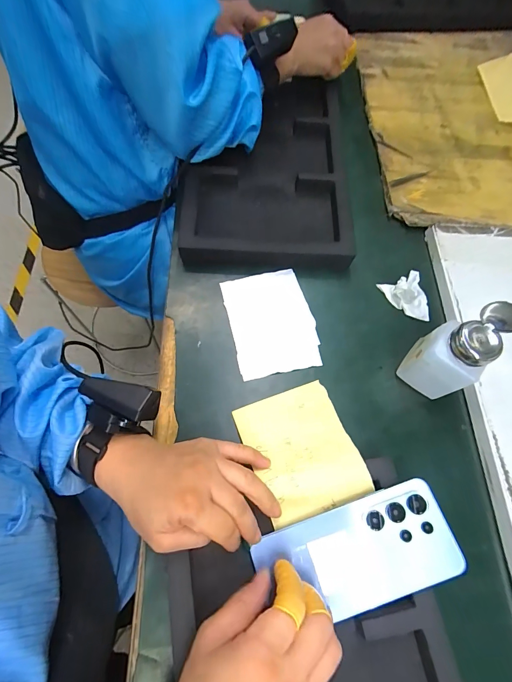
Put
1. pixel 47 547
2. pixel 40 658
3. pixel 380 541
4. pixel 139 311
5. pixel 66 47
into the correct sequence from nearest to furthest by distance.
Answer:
pixel 40 658
pixel 47 547
pixel 380 541
pixel 66 47
pixel 139 311

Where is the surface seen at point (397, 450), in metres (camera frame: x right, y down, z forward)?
(0.151, 0.117, 0.349)

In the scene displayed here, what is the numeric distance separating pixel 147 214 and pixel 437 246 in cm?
42.7

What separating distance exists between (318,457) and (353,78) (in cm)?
64.1

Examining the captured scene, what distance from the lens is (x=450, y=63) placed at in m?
0.642

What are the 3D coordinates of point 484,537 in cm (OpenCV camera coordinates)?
(22.8, 19.6, 32.6)

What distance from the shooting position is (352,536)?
289 mm

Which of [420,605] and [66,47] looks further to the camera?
[66,47]

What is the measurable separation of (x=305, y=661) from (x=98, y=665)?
0.690 ft

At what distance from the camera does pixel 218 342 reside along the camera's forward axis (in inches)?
15.21

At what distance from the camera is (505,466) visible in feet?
1.090

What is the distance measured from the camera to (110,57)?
34.2cm

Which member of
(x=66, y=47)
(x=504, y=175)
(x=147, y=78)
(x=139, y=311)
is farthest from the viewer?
(x=139, y=311)

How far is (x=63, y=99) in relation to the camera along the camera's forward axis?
0.373m

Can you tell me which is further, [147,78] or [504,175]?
[504,175]

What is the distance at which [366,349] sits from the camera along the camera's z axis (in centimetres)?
39.5

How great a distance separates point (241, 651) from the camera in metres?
0.212

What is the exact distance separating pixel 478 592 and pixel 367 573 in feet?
0.414

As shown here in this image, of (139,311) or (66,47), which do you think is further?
(139,311)

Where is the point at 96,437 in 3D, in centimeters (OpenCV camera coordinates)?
(-14.4, 8.7, 29.4)

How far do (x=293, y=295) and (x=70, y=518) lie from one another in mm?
397

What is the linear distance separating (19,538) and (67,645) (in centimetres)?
14.5

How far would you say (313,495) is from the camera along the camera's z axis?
0.995 feet
